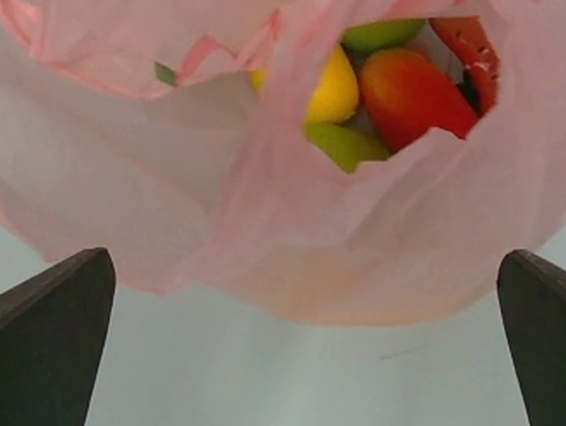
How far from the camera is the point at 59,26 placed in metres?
0.293

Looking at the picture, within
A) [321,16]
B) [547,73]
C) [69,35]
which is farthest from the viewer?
[69,35]

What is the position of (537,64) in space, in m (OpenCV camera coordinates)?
(0.082, -0.049, 0.211)

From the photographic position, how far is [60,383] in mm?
120

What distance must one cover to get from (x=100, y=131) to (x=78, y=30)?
0.068m

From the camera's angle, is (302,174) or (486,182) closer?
(302,174)

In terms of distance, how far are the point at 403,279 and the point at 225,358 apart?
6.09 inches

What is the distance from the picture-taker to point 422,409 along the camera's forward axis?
0.429 m

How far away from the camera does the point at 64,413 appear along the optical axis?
0.123 meters

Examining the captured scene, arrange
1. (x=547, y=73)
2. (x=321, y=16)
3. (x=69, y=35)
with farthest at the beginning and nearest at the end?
(x=69, y=35) > (x=547, y=73) > (x=321, y=16)

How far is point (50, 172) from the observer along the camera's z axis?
309mm

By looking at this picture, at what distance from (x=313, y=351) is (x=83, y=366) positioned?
313 mm

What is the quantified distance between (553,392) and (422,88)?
0.324 metres

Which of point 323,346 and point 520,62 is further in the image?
point 323,346

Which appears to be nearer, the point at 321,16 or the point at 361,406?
the point at 321,16

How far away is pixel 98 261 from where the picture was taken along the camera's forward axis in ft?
0.464

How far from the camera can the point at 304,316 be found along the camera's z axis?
425 mm

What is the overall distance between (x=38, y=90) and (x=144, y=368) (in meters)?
0.195

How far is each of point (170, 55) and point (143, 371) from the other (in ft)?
0.701

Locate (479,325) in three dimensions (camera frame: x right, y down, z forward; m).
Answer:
(0.130, 0.074, 0.442)

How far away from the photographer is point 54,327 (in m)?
0.117

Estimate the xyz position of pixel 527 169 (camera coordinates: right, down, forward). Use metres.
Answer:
(0.095, -0.017, 0.254)

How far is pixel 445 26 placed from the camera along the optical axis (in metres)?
0.438
